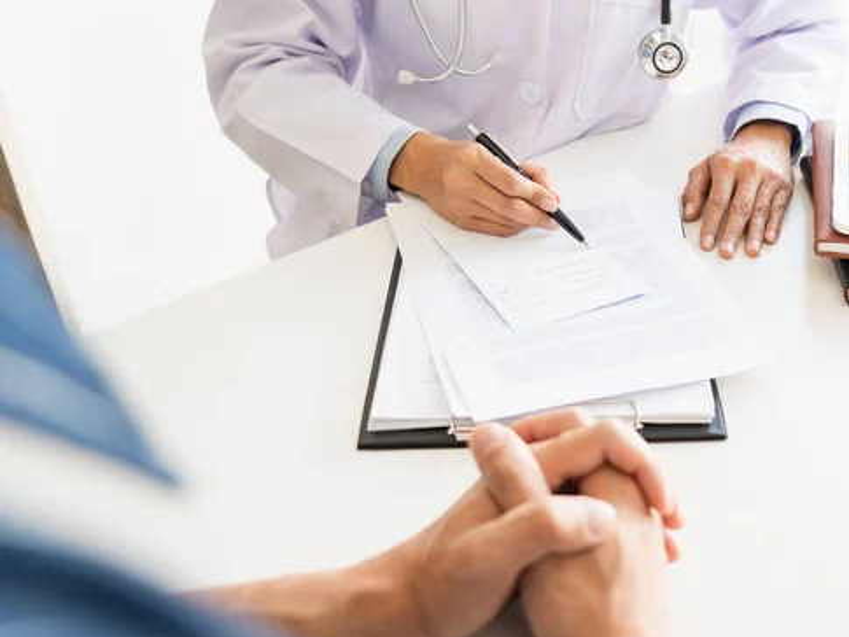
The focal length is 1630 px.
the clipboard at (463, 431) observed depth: 102.9 cm
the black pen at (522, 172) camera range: 121.4 cm
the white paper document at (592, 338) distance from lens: 108.5 cm
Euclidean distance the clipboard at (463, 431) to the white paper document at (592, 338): 11.7 cm
